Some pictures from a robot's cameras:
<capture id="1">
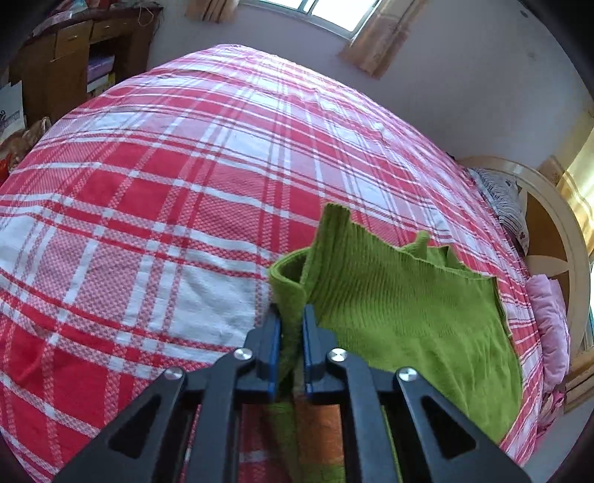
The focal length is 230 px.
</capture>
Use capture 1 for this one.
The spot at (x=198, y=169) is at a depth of 0.164m.
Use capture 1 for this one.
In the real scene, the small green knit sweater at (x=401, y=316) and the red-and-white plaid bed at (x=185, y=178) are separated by 0.201m, point to point.
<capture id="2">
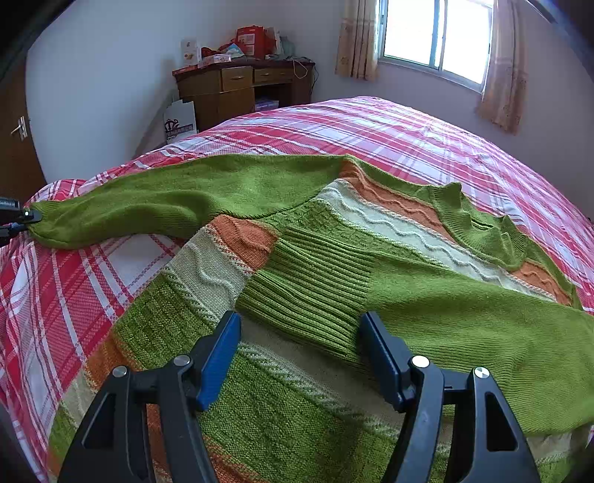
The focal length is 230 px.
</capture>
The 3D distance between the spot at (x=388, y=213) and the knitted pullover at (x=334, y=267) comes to 0.098m.
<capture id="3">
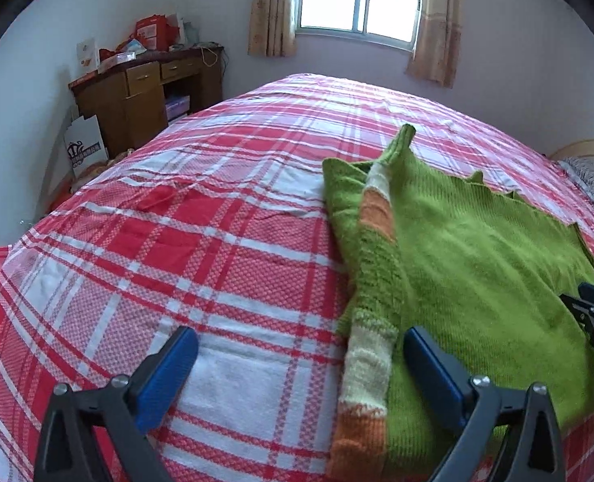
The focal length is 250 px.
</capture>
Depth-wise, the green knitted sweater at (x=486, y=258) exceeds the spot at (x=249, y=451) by 0.073m.
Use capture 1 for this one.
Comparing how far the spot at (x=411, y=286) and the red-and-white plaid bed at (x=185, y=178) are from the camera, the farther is the spot at (x=411, y=286).
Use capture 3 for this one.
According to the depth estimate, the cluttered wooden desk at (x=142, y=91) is 1.025m from the camera.
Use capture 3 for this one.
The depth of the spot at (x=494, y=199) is 0.218m.
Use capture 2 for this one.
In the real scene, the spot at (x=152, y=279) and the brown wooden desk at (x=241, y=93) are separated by 1.637m, point to point.
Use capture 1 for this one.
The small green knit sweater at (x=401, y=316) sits 0.163m from the camera.
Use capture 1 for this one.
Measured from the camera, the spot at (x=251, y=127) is 0.237m away.
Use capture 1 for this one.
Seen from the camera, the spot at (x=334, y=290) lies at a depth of 0.146m.
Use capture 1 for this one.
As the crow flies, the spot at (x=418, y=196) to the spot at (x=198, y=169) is 0.353m.
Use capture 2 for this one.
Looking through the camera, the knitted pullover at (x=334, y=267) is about 0.138m away.
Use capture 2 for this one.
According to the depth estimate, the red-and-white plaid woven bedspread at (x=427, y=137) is 0.452m from the camera.
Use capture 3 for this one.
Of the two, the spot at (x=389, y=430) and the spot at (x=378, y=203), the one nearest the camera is the spot at (x=389, y=430).
